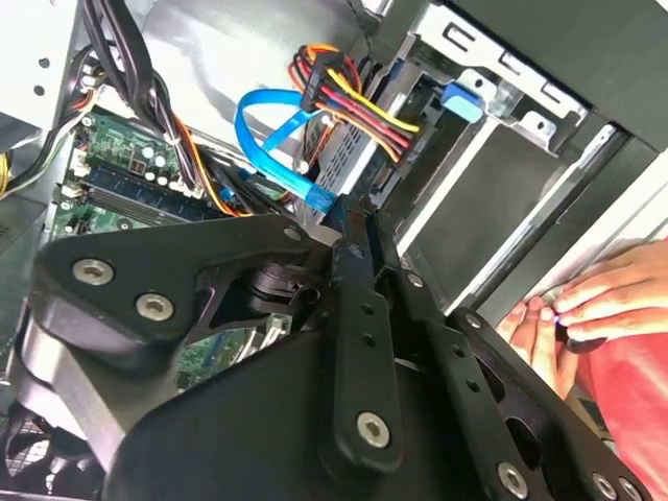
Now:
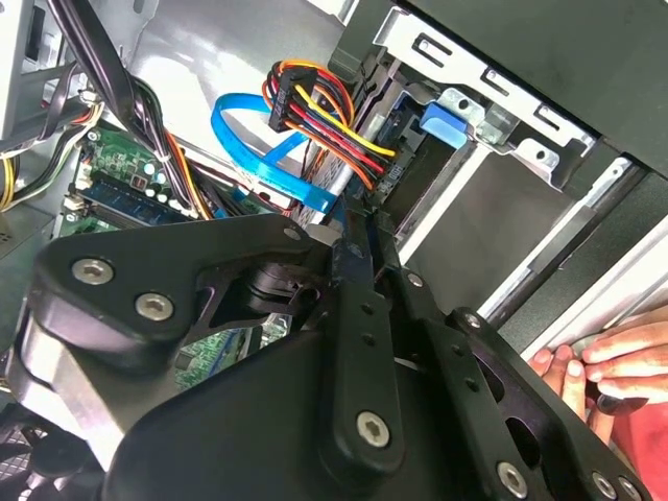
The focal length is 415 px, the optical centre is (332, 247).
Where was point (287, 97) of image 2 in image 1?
[320, 80]
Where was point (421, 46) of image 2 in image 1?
[449, 34]
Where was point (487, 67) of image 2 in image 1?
[504, 51]
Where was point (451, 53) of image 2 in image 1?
[474, 40]
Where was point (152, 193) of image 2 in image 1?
[152, 176]
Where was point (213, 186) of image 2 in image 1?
[221, 166]
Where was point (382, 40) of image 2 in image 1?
[415, 28]
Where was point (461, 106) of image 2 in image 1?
[477, 85]
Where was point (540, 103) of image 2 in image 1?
[545, 81]
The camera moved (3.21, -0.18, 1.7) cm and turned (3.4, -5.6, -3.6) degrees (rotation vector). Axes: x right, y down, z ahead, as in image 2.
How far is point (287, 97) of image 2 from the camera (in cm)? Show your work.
Same point in image 1: (320, 80)
Lens distortion: small
Corrected for the turn = (320, 80) rotated by (-3.4, 5.6, 3.6) degrees = (370, 108)
Parallax in x = 370 - 287 = 83 px
Pixels from centre = 370 - 332 = 38 px
Depth = (focal length * move right - pixels from centre * move ahead) / parallax = (415 * 3.21 - 38 * 1.7) / 83 = (1332.15 - 64.6) / 83 = 1267.55 / 83 = 15.3 cm
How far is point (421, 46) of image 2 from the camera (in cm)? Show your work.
Same point in image 1: (449, 34)
Lens distortion: small
Corrected for the turn = (449, 34) rotated by (-3.4, 5.6, 3.6) degrees = (503, 67)
Parallax in x = 503 - 421 = 82 px
Pixels from centre = 503 - 332 = 171 px
Depth = (focal length * move right - pixels from centre * move ahead) / parallax = (415 * 3.21 - 171 * 1.7) / 82 = (1332.15 - 290.7) / 82 = 1041.45 / 82 = 12.7 cm
